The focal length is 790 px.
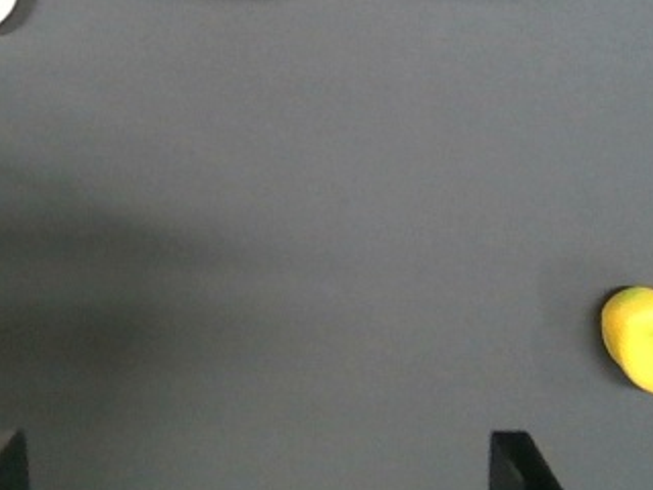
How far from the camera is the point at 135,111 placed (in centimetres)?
55.3

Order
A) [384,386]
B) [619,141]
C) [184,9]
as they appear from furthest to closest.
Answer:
[384,386] → [619,141] → [184,9]

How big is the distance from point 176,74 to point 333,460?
321 millimetres

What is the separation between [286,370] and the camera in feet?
2.006

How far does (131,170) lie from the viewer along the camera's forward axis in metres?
0.565

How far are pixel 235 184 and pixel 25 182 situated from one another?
0.154 metres

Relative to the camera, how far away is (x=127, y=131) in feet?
1.829

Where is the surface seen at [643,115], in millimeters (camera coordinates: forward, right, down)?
(568, 229, -94)

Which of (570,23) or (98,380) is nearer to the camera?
(570,23)

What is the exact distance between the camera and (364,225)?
22.93 inches

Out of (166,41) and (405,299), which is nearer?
(166,41)

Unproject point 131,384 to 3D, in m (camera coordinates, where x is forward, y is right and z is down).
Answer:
(0.610, -0.150, 0.107)

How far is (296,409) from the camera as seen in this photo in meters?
0.620

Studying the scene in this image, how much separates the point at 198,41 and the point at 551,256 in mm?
303

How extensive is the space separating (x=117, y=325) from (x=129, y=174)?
0.117 metres

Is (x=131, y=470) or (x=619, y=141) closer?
(x=619, y=141)

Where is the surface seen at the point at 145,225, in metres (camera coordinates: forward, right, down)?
(0.577, -0.133, -0.015)

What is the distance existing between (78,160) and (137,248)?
0.254ft

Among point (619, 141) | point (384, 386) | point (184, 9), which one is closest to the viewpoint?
point (184, 9)

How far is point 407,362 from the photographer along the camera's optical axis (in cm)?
61.3

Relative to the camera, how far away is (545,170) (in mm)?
576

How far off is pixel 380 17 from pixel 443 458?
1.127 ft

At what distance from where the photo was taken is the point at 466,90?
0.558 m
